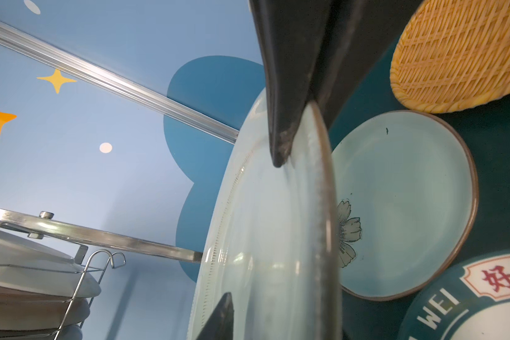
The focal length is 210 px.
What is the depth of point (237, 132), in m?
0.62
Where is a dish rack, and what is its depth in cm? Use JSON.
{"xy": [40, 221], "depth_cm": 18.4}
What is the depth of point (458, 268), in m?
0.15
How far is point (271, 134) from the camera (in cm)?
8.1
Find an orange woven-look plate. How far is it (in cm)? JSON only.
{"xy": [486, 37], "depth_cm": 19.5}
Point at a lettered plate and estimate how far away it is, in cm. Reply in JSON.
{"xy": [498, 300], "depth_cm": 13.5}
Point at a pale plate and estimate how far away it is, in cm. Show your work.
Location: (405, 175)
Edges: (401, 110), (413, 291)
Apparent span = √((413 - 401)² + (291 - 110)²) = 181 px
Physical span ≈ 17.7 cm
Depth = focal length · physical span / apparent span = 210 · 17.7 / 181 = 20.5 cm
